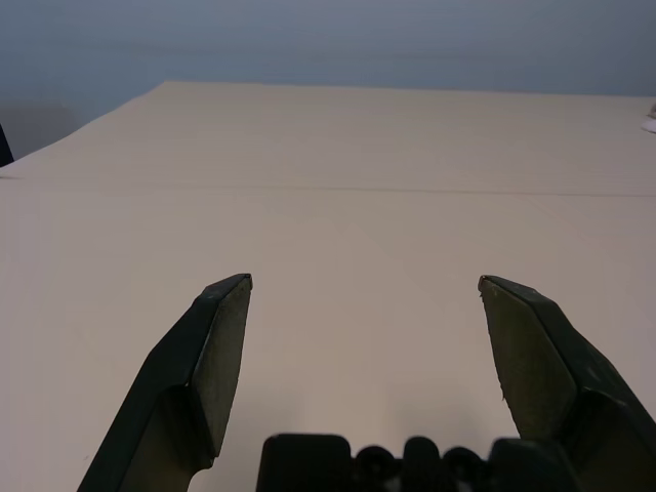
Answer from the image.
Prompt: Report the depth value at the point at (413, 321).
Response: about 23 cm

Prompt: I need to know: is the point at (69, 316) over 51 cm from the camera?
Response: no

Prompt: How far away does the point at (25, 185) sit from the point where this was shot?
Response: about 37 cm

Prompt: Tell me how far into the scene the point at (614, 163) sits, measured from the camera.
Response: about 48 cm

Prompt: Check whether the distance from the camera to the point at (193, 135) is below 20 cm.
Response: no

